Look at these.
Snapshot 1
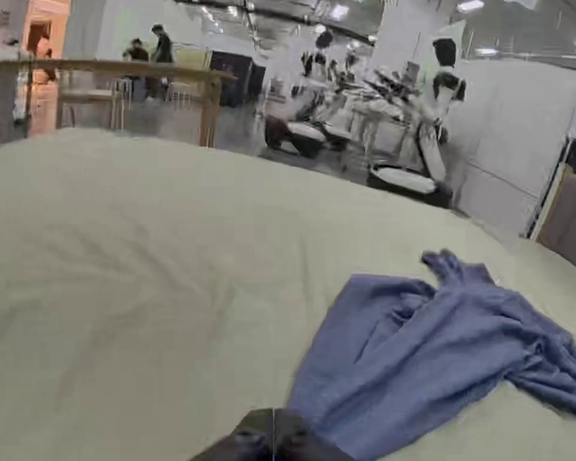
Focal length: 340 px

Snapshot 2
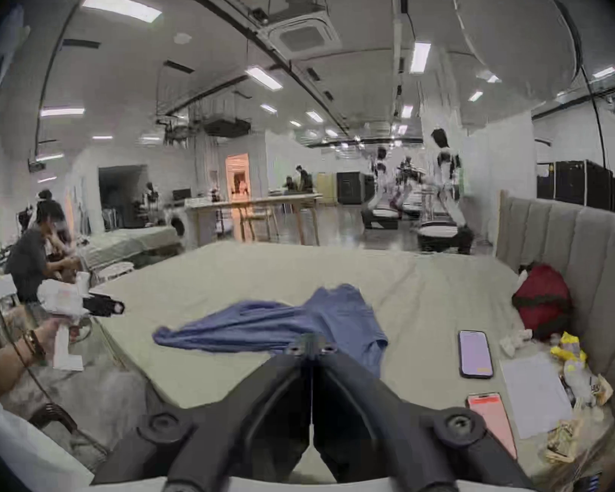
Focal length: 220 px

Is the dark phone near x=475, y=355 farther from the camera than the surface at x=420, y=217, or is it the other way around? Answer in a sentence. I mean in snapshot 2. The surface at x=420, y=217 is further away.
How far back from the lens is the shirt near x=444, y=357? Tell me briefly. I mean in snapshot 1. Maybe 35.3 cm.
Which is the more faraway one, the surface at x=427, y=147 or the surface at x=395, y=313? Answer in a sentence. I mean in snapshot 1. The more distant is the surface at x=427, y=147.
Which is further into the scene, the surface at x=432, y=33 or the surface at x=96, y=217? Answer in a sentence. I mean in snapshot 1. It's the surface at x=432, y=33.
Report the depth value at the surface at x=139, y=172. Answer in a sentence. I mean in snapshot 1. I'd say 74.5 cm.
